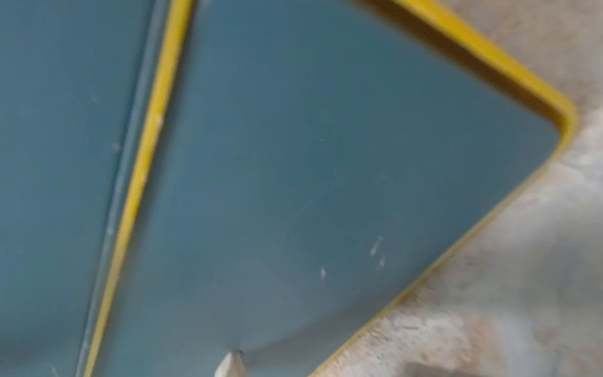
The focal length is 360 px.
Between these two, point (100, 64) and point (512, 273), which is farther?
point (512, 273)

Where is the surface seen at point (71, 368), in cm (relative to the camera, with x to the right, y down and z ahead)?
(-5.4, 3.9, 8.1)

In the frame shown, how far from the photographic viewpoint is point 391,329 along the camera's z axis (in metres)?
0.104

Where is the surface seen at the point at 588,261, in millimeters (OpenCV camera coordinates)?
(53, 13, 68)

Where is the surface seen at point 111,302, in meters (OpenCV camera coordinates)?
(-0.037, 0.021, 0.068)

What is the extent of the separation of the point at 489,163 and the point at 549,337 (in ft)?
0.111

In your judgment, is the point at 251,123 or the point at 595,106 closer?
the point at 251,123

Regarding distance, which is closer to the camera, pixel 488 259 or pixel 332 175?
pixel 332 175

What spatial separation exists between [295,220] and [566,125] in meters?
0.054

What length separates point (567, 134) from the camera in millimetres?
72

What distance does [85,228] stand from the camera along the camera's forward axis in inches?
2.19

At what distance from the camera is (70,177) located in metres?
0.050

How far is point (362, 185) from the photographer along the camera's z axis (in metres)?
0.065

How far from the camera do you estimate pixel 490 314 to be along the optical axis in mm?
81

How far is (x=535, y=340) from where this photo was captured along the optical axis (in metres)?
0.073

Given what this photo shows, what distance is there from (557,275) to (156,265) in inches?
3.02

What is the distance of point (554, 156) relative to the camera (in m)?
0.075

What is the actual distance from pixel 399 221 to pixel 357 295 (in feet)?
0.084

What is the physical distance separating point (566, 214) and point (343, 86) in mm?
54

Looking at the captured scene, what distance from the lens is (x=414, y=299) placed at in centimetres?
9.9

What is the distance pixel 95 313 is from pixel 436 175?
0.231 feet
